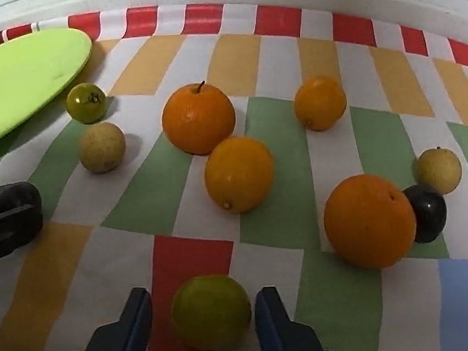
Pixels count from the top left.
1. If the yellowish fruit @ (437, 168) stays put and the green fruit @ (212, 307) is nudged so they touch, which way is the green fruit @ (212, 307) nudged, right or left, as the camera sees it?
Right.
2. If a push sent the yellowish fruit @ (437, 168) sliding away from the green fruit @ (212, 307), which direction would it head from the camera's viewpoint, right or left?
Right.
